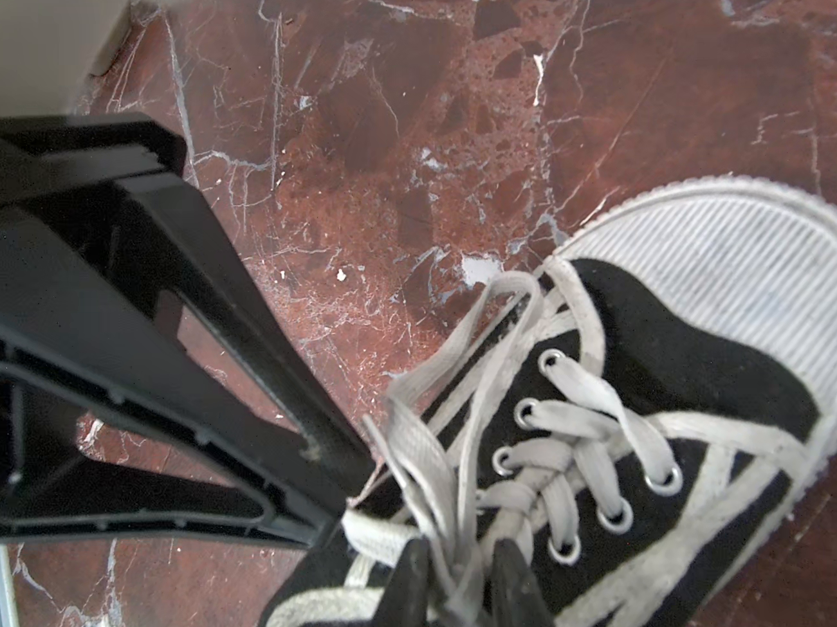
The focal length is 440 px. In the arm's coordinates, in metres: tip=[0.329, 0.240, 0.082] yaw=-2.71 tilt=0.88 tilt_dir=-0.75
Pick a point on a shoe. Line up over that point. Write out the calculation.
Shoe: at (639, 417)
Spot straight below the gripper: (450, 558)
Offset right in the picture: about 0.041 m
Offset up in the picture: about 0.029 m
Picture right, in the arm's axes = (cos(yaw), sin(yaw)) = (cos(-2.71), sin(-2.71)) = (-0.908, -0.418)
Picture up, in the arm's axes = (-sin(yaw), cos(yaw)) = (0.418, -0.908)
Move = offset right * picture right + offset up * picture up = 0.041 * (-0.908, -0.418) + 0.029 * (0.418, -0.908) = (-0.025, -0.043) m
Target = tip + move = (0.329, 0.240) + (-0.025, -0.043) = (0.304, 0.197) m
Distance to move = sqrt((-0.025)^2 + (-0.043)^2) = 0.050 m
Lined up before moving (within 0.02 m)? 0.050 >= 0.02, so no
